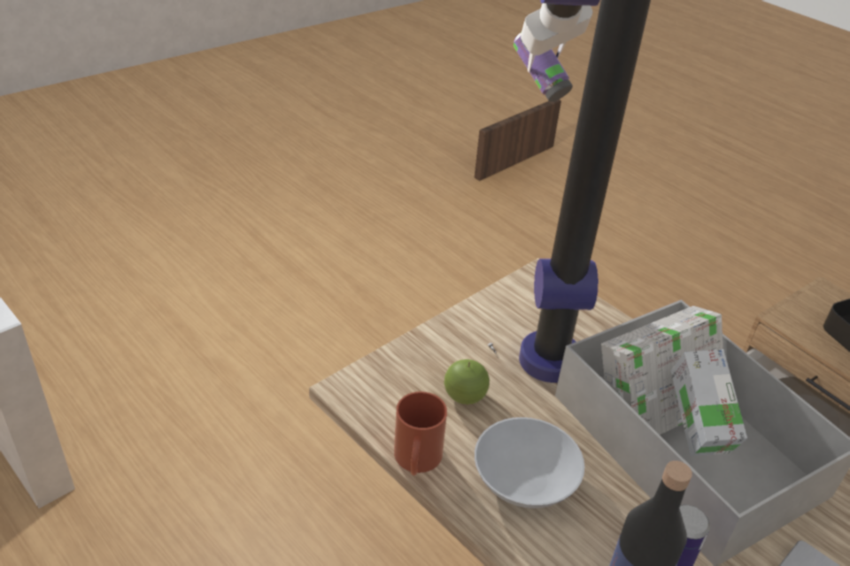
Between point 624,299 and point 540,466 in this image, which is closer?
point 540,466

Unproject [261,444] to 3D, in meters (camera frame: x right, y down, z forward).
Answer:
(-0.473, 0.468, 2.452)

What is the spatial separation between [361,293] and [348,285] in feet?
0.21

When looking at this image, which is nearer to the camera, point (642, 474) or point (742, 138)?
point (642, 474)

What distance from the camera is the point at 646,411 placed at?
53.22 inches

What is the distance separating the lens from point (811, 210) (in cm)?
359.5

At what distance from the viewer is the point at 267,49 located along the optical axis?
4528 millimetres

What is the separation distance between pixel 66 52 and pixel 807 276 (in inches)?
135.56

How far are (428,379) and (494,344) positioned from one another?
0.515 feet

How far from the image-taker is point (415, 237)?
328.3 cm

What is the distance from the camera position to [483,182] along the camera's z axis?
11.874 feet

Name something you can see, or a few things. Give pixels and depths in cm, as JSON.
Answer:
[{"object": "bottle", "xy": [656, 523], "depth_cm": 100.9}, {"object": "mug", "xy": [420, 442], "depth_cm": 126.2}]

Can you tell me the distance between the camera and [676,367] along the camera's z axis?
133.0 cm

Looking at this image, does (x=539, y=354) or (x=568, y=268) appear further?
(x=539, y=354)

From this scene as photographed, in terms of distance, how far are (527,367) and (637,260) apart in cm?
188.0

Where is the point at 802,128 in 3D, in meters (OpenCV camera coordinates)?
(1.861, -0.762, 4.173)

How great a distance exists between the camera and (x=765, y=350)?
7.636 ft

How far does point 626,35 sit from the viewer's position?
110.8 cm
